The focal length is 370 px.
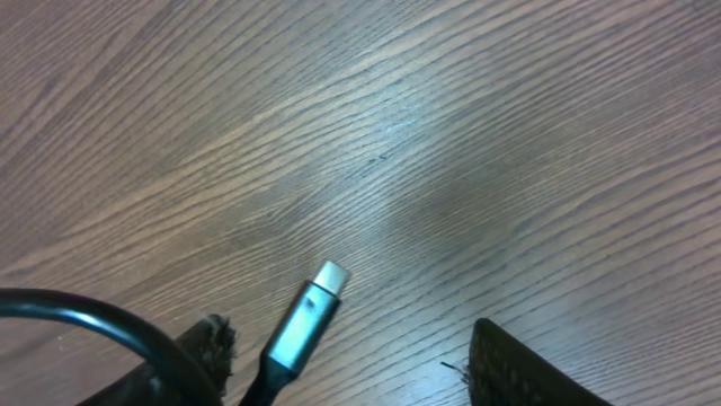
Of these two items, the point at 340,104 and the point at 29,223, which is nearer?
the point at 340,104

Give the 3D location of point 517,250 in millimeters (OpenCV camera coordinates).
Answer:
(120, 37, 274)

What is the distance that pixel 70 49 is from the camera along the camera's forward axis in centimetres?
31.0

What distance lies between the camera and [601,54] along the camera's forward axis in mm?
248

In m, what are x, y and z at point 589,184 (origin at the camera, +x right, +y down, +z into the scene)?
(0.167, -0.012, 0.260)

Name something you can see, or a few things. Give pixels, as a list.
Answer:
- grey-bodied plug [303, 321]

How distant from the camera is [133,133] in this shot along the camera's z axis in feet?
1.020

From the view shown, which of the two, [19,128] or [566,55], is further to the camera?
[19,128]

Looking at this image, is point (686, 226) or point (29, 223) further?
point (29, 223)

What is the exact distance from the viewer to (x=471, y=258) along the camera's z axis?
280 mm

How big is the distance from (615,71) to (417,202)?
162 millimetres

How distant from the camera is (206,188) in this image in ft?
1.006

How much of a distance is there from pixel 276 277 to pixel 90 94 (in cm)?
22.6

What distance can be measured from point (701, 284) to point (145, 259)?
43.8 cm

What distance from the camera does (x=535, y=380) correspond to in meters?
0.063

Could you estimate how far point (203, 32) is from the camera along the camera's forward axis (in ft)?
0.952

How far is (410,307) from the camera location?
0.292 m

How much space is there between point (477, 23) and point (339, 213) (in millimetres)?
172
